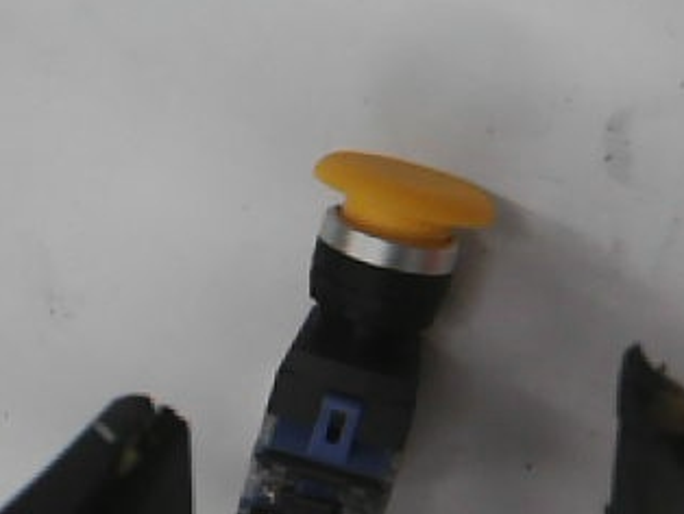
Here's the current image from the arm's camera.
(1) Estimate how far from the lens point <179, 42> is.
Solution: In camera coordinates, point <179, 42> has a depth of 243 mm.
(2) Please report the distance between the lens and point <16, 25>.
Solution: The camera's distance to point <16, 25> comes out to 245 mm.
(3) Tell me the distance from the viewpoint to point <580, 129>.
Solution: Point <580, 129> is at a depth of 238 mm.
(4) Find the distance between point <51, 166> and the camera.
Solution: Point <51, 166> sits 248 mm from the camera.
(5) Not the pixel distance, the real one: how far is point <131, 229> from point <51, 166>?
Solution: The real-world distance between point <131, 229> and point <51, 166> is approximately 23 mm.
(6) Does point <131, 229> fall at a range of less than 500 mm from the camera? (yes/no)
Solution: Yes
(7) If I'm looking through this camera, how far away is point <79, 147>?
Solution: The range from the camera to point <79, 147> is 247 mm.
